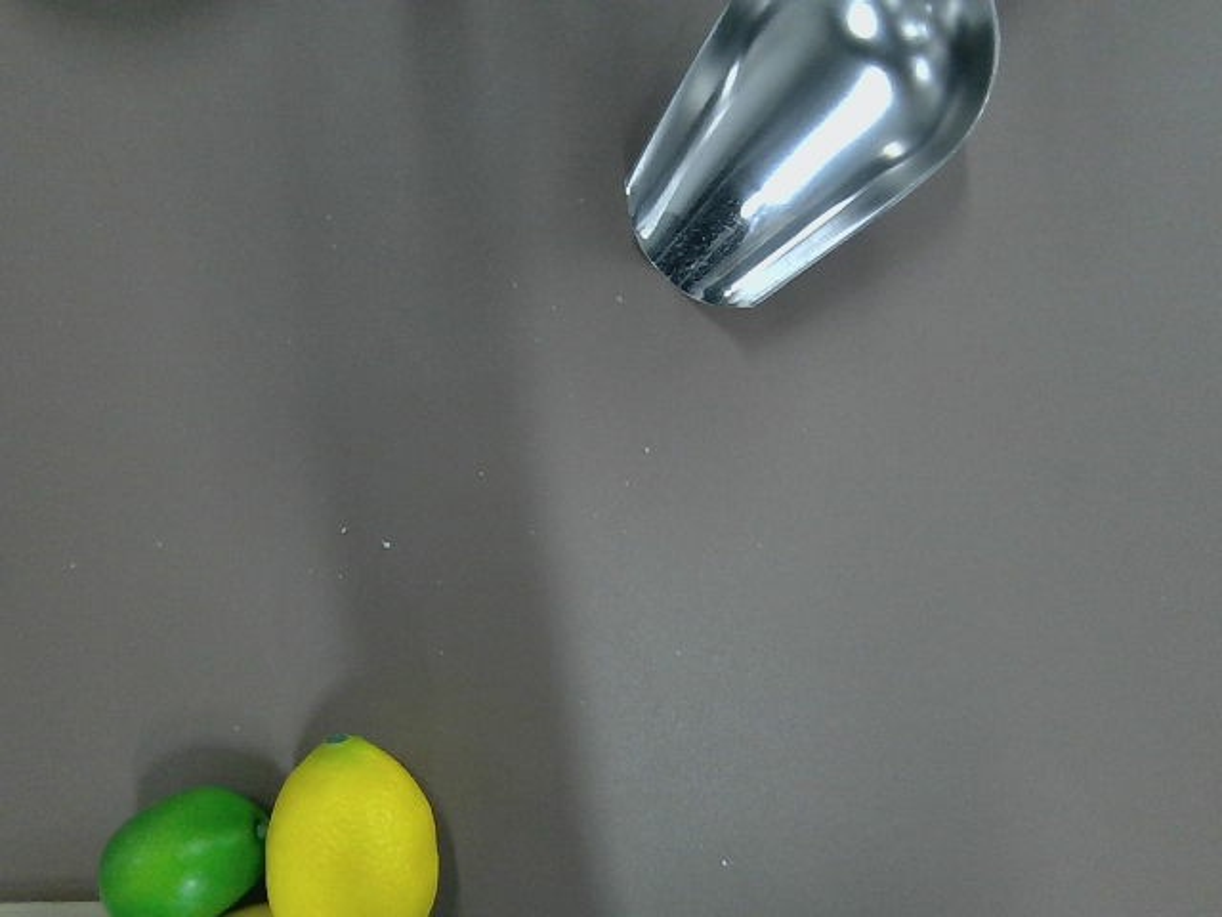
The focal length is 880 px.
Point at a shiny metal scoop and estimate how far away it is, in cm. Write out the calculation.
Pixel: (812, 109)
Endpoints: (694, 61), (911, 189)
Size in the image = √((911 − 694)² + (189 − 61)²) = 252 px
Real size ≈ 9.3 cm
Depth = focal length × real size ÷ size in the image = 880 × 9.3 ÷ 252 = 32.5 cm
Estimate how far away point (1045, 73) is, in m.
0.344
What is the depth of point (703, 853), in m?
0.379
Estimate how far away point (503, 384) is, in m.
0.367
